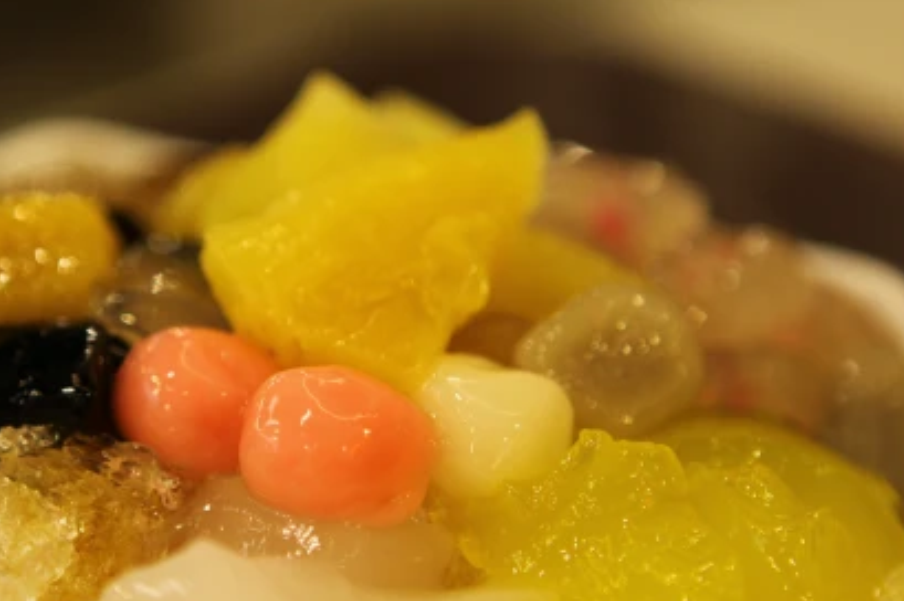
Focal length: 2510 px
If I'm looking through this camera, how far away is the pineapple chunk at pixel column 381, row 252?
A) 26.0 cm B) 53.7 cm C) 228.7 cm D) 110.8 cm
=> A) 26.0 cm
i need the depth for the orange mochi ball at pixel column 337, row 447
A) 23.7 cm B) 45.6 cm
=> A) 23.7 cm
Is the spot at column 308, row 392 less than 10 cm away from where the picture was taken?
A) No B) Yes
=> A) No
